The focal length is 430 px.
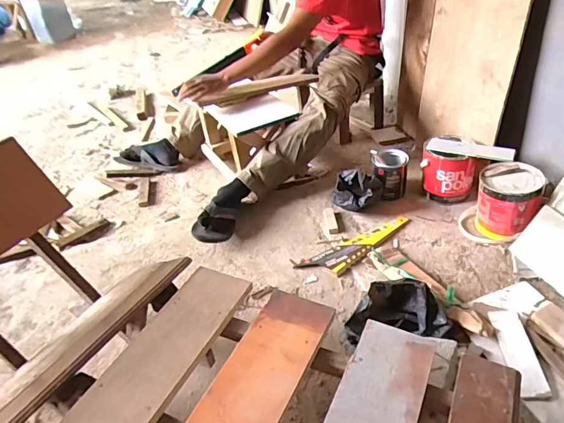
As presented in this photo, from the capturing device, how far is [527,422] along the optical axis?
738 millimetres

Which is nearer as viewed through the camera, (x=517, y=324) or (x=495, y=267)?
(x=517, y=324)

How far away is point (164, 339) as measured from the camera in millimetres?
684

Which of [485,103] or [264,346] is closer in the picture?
[264,346]

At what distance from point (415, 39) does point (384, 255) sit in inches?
35.05

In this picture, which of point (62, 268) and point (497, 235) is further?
point (497, 235)

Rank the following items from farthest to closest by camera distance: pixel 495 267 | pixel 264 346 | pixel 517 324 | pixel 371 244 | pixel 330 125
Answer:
pixel 330 125, pixel 371 244, pixel 495 267, pixel 517 324, pixel 264 346

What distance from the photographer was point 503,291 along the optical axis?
962mm

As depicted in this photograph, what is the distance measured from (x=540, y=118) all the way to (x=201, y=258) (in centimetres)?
102.3

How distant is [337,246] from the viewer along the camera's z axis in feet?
3.832

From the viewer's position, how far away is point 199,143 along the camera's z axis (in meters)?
1.733

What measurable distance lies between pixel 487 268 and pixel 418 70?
33.28 inches

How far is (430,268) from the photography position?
1063 millimetres

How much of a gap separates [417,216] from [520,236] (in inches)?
11.56

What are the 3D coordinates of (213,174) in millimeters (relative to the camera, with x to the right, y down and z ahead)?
(-262, -143, 1664)

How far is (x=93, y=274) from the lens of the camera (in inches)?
46.86

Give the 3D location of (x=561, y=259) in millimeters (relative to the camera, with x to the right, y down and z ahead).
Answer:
(656, 113, 953)

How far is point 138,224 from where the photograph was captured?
150.6 centimetres

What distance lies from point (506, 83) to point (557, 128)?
0.598 feet

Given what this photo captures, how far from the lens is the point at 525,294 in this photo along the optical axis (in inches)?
37.09

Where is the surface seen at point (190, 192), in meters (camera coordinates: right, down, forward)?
(-0.331, -0.071, 1.591)

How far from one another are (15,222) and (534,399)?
995 mm

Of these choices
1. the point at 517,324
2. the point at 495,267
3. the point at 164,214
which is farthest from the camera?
the point at 164,214
